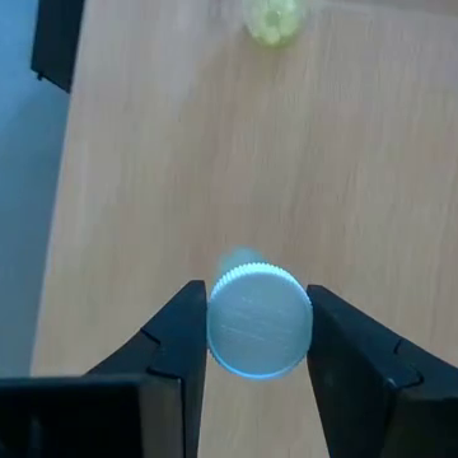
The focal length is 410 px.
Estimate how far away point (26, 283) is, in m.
1.172
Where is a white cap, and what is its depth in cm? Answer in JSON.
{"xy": [260, 307], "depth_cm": 9.3}
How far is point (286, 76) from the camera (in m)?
0.174
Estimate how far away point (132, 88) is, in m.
0.179
